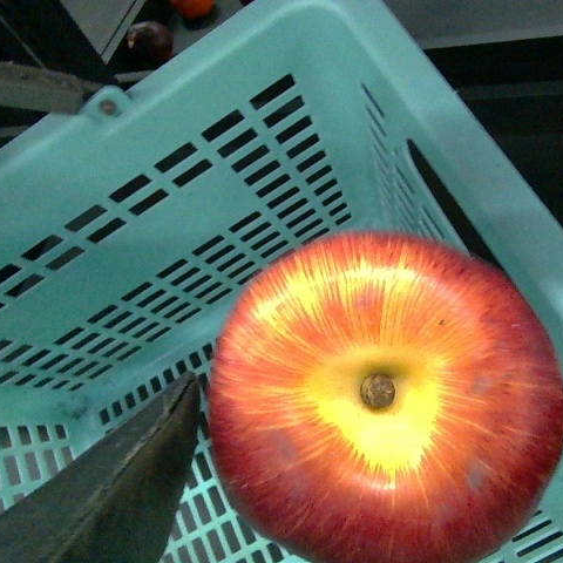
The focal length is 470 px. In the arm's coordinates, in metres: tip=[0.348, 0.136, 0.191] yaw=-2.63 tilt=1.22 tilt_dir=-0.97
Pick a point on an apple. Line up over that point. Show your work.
Apple: at (436, 339)
Spot straight below the gripper: (379, 392)
Gap right in the image ≈ 0.013 m
Gap up in the image ≈ -0.001 m
Image right, in the arm's axes = (cos(yaw), sin(yaw)) = (cos(-2.63), sin(-2.63)) = (-0.872, -0.490)
Image up, in the arm's axes = (-sin(yaw), cos(yaw)) = (0.490, -0.872)
Move = gap right × image right + gap up × image up = 0.013 × (-0.872, -0.490) + (-0.001) × (0.490, -0.872) = (-0.012, -0.005) m
Target = tip + move = (0.348, 0.136) + (-0.012, -0.005) = (0.336, 0.131) m
Distance to move = √((-0.012)² + (-0.005)²) = 0.013 m
Lined up already (within 0.02 m)? 0.013 < 0.02, so yes
